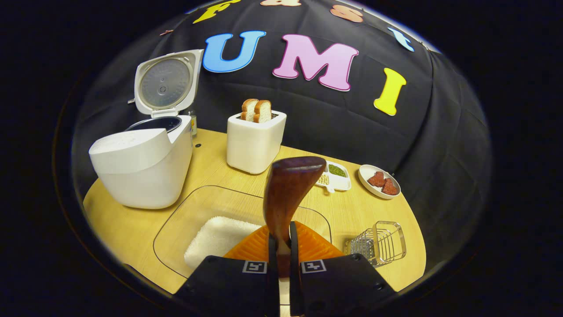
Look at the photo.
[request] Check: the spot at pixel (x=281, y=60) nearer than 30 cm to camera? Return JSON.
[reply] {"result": false}
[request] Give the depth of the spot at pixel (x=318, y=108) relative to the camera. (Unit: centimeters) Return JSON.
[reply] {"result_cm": 58.4}
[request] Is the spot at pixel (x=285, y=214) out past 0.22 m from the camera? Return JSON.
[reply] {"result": false}
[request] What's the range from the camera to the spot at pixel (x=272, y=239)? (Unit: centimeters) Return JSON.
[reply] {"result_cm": 10.0}
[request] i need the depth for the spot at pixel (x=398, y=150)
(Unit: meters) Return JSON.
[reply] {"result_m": 0.646}
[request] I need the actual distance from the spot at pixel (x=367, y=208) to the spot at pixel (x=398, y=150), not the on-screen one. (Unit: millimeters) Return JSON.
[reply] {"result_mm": 622}
